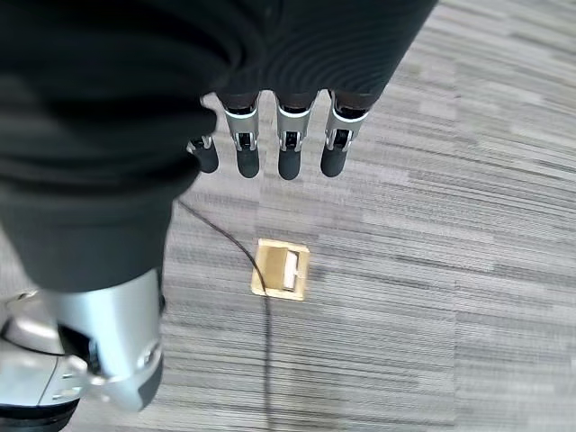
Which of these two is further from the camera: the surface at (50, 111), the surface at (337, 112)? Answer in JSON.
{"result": "surface at (337, 112)"}
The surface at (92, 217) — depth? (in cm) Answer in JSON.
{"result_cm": 10.9}
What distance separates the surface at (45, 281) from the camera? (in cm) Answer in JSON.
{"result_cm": 13.2}
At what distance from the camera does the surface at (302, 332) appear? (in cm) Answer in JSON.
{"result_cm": 59.8}
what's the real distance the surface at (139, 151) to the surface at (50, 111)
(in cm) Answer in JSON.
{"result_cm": 2.4}
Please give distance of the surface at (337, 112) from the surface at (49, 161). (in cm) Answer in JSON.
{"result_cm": 10.9}
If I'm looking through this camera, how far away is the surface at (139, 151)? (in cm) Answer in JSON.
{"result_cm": 9.3}
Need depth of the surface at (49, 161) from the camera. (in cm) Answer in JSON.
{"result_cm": 8.7}
